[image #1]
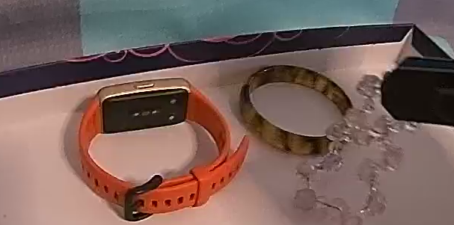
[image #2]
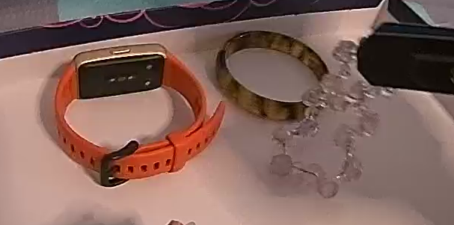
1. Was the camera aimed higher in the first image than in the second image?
yes
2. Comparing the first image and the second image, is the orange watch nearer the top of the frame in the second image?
yes
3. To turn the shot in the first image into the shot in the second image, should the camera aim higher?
no
